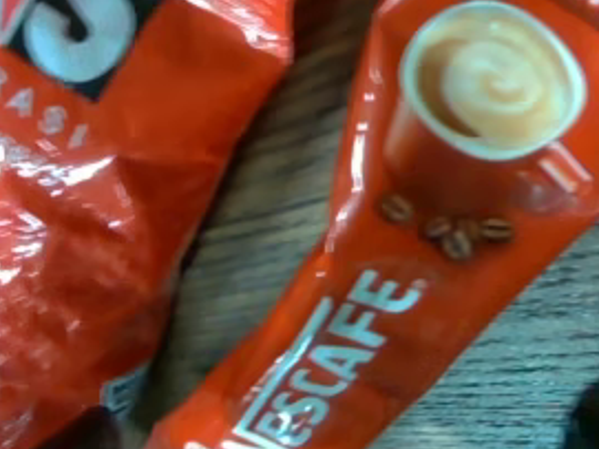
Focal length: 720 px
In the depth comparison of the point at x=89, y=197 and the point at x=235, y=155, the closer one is the point at x=89, y=197.
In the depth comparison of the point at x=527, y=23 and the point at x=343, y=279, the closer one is the point at x=527, y=23.
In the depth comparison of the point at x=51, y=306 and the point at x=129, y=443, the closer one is the point at x=51, y=306.
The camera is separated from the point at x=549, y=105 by 6.8 cm.
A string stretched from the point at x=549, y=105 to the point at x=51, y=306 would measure 7.5 cm.
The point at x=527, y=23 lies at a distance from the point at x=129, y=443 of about 14.8 cm.
